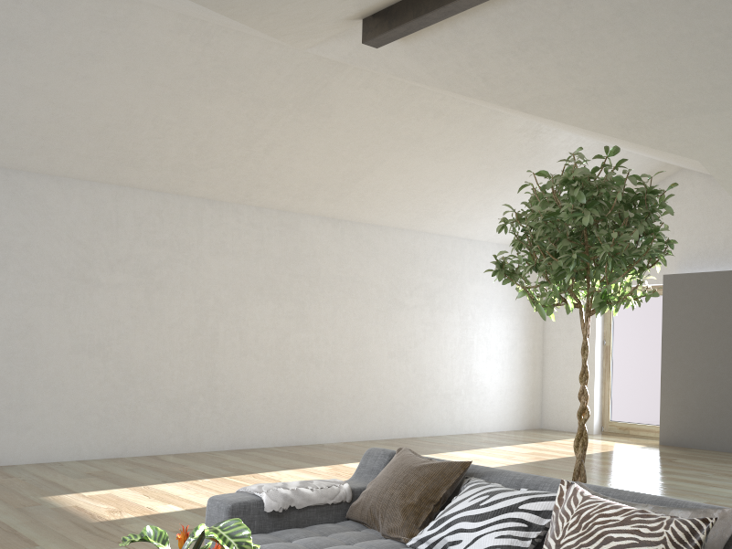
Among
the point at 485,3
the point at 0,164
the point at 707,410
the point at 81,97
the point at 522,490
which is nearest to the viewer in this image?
the point at 522,490

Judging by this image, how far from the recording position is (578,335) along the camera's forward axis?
39.1 ft

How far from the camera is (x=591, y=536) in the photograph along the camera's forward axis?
230 centimetres

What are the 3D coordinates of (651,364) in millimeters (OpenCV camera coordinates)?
(4001, 1262, 11118)

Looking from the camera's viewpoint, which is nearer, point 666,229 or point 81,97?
point 666,229

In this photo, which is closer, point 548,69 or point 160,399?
point 548,69

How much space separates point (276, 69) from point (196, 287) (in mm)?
2732

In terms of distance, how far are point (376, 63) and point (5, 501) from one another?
446 cm

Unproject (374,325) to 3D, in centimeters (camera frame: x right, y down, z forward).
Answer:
(11, 66, 1041)

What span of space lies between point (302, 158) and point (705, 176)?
17.7 feet

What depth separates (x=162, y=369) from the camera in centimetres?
865

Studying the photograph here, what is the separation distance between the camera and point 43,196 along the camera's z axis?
806 centimetres

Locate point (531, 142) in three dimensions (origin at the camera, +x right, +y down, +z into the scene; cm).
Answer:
(189, -150, 935)

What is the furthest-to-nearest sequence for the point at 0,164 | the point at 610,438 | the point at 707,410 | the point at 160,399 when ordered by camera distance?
the point at 610,438 > the point at 707,410 > the point at 160,399 > the point at 0,164

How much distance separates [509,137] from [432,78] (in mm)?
2537

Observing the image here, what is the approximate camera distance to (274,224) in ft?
31.5

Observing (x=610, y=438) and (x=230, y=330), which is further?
(x=610, y=438)

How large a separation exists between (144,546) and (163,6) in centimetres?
386

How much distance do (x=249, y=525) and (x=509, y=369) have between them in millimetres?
9106

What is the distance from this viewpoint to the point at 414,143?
8.89 metres

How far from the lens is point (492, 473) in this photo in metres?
3.17

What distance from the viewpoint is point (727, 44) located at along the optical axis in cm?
533

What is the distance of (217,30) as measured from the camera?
6728 mm
